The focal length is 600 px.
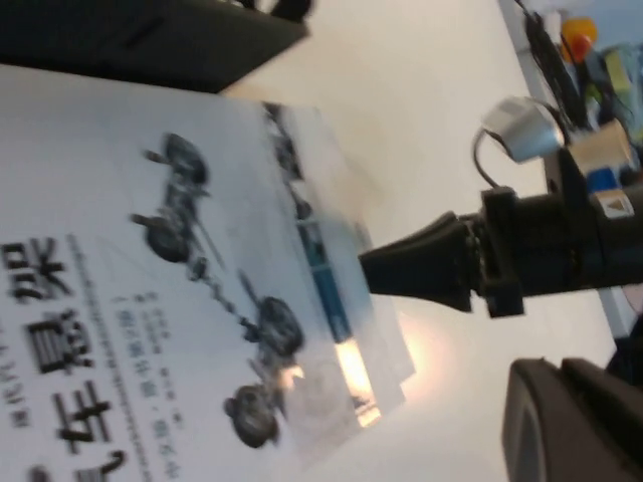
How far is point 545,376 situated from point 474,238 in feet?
0.828

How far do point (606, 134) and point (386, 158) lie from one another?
0.728ft

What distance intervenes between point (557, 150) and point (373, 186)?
7.98 inches

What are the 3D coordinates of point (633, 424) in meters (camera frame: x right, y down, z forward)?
(0.045, 0.025, 0.088)

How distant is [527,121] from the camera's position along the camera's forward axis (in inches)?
12.56

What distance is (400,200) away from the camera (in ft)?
1.782

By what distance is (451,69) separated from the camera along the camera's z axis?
0.749 metres

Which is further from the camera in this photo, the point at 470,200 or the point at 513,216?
the point at 470,200

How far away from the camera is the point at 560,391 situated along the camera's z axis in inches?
3.75

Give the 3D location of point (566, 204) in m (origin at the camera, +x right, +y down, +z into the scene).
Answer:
(0.136, -0.024, 0.334)

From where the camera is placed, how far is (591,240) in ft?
1.090

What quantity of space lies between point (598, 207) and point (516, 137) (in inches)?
2.43

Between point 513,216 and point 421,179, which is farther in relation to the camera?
point 421,179

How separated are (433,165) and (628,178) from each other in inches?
11.14

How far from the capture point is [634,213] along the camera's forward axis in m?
0.329

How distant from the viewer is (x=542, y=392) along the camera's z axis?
9.5cm

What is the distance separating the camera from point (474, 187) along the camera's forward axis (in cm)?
69.9

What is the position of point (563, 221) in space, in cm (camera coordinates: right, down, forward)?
(13.6, -1.5, 33.8)

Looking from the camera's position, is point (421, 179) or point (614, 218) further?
point (421, 179)

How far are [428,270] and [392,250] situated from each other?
25 millimetres

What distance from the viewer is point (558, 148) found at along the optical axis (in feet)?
1.065
